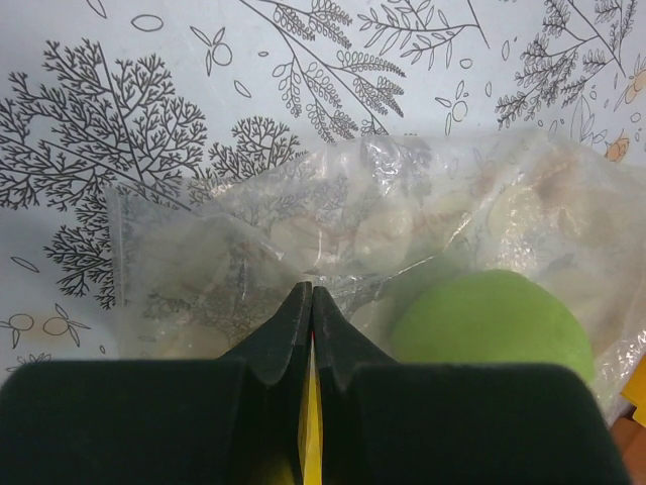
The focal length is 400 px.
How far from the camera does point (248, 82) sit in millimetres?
118

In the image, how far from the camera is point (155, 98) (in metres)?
0.108

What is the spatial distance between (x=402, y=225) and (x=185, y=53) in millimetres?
103

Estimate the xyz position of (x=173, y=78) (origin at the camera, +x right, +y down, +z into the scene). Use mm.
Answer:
(-39, -46, 108)

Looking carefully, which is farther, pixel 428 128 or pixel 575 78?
pixel 575 78

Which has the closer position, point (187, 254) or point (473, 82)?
point (187, 254)

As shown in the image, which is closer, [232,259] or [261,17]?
[261,17]

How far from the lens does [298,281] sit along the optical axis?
15.1 centimetres

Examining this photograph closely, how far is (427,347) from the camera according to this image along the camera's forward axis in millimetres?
155

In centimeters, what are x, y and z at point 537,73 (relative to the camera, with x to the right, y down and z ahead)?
(9.6, -7.5, 16.9)

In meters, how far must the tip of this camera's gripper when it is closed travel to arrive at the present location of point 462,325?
0.060

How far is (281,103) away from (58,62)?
6.0cm

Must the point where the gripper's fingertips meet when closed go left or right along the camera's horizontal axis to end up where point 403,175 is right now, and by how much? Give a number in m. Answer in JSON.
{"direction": "right", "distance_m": 0.036}

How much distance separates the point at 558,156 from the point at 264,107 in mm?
156

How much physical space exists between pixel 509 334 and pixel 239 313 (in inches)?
3.96

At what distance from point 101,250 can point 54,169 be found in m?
0.027

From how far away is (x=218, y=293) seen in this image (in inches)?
5.51

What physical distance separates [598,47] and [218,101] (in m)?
0.177

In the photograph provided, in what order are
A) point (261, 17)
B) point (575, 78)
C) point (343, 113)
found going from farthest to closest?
point (575, 78) → point (343, 113) → point (261, 17)

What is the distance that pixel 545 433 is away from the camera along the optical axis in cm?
3.0

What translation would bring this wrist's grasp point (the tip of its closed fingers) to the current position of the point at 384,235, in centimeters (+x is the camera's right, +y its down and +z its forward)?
(3.0, -2.2, 1.4)

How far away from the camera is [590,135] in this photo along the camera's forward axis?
0.206m

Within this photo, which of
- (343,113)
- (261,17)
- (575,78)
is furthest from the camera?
(575,78)

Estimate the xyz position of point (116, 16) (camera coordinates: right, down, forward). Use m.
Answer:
(-0.049, -0.057, 0.097)

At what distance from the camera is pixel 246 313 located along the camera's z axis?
14.6cm

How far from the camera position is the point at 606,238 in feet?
0.721

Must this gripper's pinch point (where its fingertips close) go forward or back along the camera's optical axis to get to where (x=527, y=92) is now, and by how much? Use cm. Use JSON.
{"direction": "forward", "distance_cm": 2.2}
